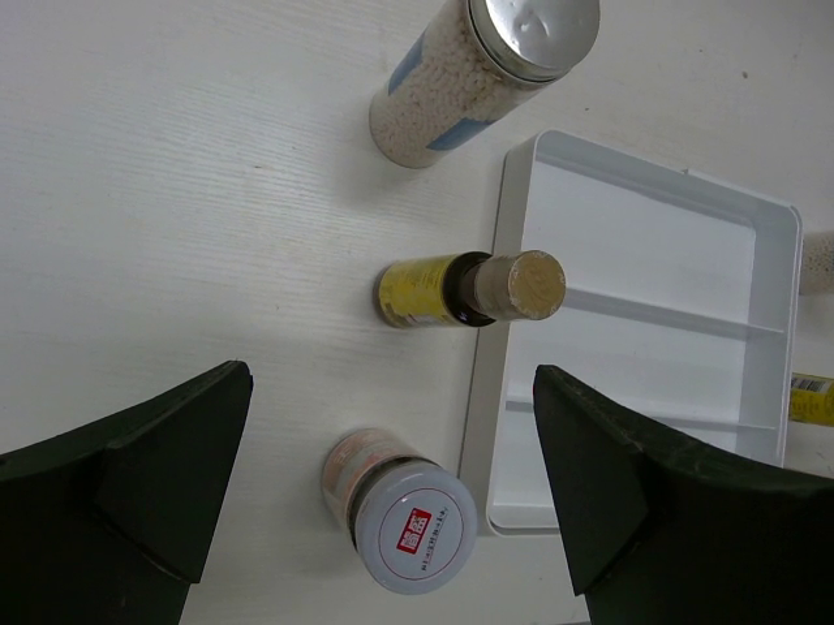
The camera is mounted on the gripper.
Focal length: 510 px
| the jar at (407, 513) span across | 0.058 m |
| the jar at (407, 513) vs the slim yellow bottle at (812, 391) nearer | the jar |
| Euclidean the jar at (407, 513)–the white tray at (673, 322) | 0.294 m |
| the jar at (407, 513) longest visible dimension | 0.098 m |
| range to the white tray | 0.418 m |
